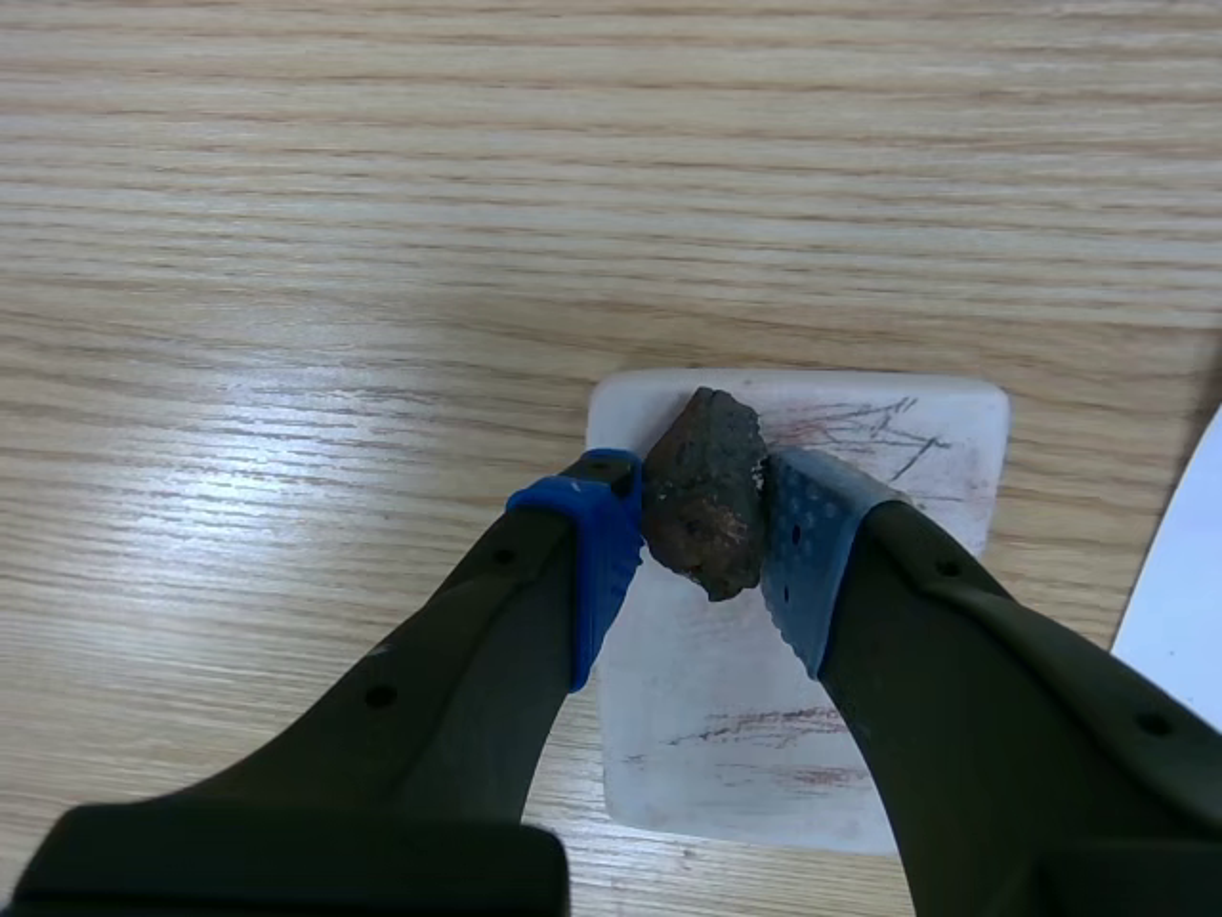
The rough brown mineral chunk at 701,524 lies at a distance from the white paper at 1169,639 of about 8.6 cm.
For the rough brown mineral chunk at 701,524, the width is 2.0 cm.
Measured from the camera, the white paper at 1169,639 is 13.2 cm away.
